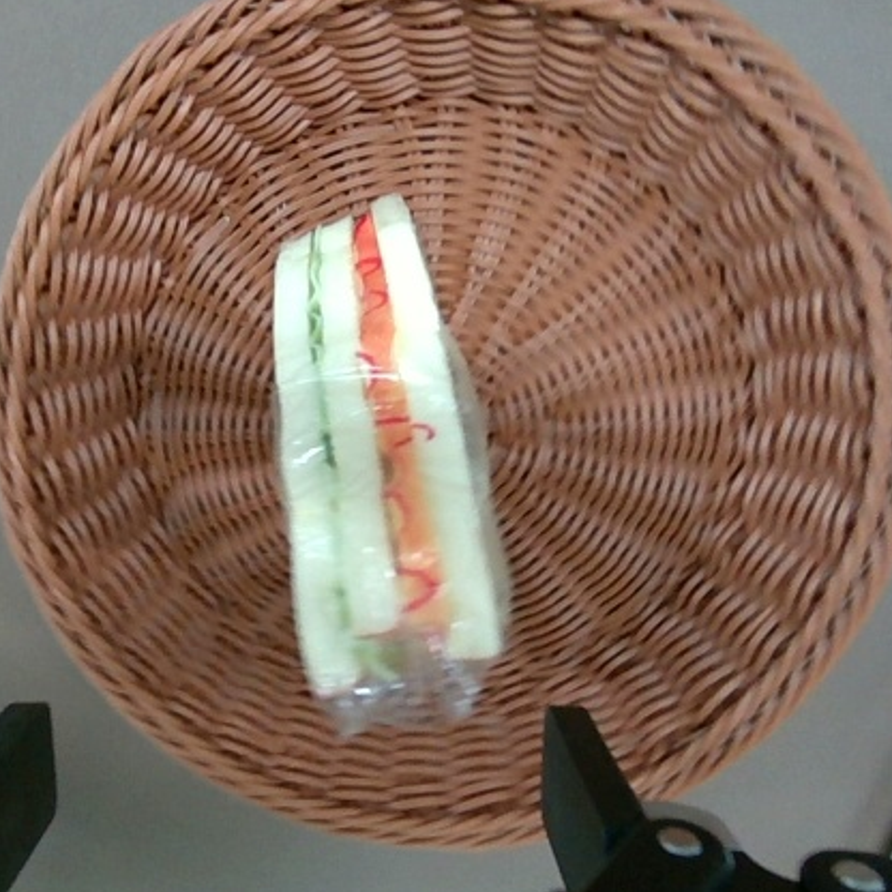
**Should the arm shift up or down, in the image from its camera, to be aimed at the round reddish-brown woven wicker basket near x=680, y=249?
a: up
b: down**
a

**The round reddish-brown woven wicker basket near x=680, y=249 — depth?
a: 279 mm
b: 459 mm
c: 753 mm**
a

**Would you say the round reddish-brown woven wicker basket near x=680, y=249 is left or right of the gripper?
a: right
b: left**
a

